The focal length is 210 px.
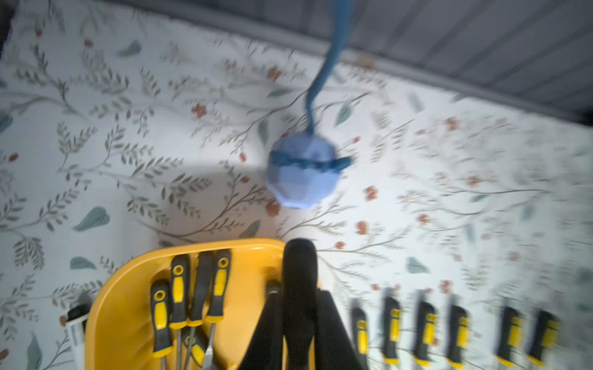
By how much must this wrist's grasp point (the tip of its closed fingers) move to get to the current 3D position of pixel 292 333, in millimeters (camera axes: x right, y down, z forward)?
(-2, 2, -17)

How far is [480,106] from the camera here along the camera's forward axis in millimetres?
283

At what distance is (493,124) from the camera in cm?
28.4

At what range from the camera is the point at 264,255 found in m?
0.219

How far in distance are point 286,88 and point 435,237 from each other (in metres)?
0.246

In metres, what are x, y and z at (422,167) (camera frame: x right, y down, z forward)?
(0.160, -0.021, 0.261)

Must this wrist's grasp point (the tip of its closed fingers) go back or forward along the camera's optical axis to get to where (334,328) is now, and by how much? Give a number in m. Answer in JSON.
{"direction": "back", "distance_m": 0.026}

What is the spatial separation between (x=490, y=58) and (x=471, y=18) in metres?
0.076

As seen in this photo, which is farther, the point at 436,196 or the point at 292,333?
the point at 436,196

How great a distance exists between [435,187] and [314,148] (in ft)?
0.676

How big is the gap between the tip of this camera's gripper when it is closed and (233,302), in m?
0.146

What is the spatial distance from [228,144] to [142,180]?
0.297ft

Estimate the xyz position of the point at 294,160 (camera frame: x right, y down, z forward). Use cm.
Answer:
(-0.1, -1.5, 13.8)

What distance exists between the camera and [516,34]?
23.1cm

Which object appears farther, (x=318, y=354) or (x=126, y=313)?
(x=126, y=313)

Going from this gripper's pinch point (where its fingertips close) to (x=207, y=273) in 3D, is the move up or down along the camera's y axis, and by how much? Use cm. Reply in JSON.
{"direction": "down", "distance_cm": 2.7}

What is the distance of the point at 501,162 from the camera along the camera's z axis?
0.280 meters

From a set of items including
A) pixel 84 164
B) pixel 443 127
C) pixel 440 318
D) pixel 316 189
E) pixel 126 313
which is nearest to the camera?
pixel 316 189

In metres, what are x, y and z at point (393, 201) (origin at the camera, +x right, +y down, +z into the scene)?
(0.117, 0.019, 0.251)

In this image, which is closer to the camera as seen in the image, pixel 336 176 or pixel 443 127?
pixel 336 176

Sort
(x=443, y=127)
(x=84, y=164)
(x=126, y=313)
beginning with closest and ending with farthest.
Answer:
1. (x=126, y=313)
2. (x=84, y=164)
3. (x=443, y=127)

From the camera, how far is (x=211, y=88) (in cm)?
22.8

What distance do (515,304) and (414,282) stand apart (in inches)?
5.63

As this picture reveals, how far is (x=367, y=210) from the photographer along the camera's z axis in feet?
0.803

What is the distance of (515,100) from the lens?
313mm

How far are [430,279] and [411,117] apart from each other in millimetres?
188

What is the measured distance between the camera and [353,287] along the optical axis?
0.233 metres
